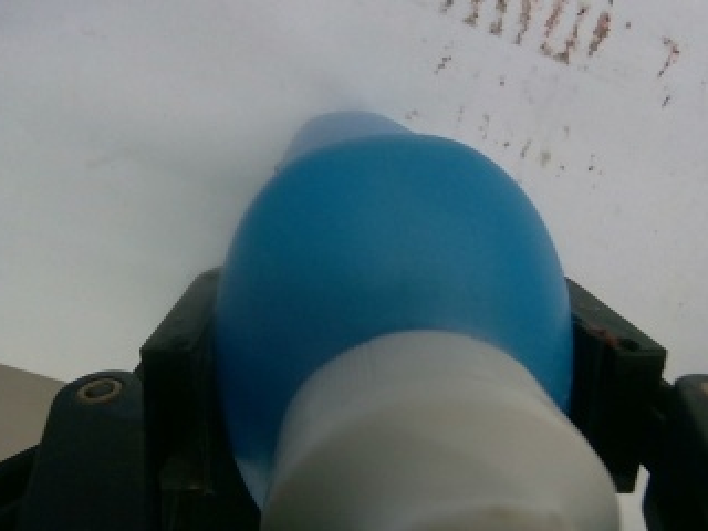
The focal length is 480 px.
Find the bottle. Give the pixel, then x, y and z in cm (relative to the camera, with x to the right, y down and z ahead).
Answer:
(394, 246), at (0.6, -0.3, 7.5)

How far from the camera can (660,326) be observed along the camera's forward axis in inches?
10.12

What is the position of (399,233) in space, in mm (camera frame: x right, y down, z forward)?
(7, -5, 76)

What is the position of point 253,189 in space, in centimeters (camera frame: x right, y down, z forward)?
(-4.6, -3.5, 21.8)

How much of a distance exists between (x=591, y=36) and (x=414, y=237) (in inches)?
7.34

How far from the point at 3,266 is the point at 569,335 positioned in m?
0.246

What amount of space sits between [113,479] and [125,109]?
189mm

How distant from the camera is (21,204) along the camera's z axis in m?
0.213

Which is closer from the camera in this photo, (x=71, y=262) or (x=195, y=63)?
(x=195, y=63)

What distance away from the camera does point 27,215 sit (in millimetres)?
214

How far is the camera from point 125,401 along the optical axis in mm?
67

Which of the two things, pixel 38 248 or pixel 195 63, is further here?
pixel 38 248

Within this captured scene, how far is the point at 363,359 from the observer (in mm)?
65

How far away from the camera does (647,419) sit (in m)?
0.080

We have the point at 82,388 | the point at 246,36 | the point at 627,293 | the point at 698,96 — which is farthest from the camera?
the point at 627,293

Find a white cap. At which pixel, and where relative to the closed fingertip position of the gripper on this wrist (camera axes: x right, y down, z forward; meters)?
[439, 443], offset (0.004, 0.011, -0.064)

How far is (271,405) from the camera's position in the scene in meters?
0.075

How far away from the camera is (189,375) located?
0.076 meters
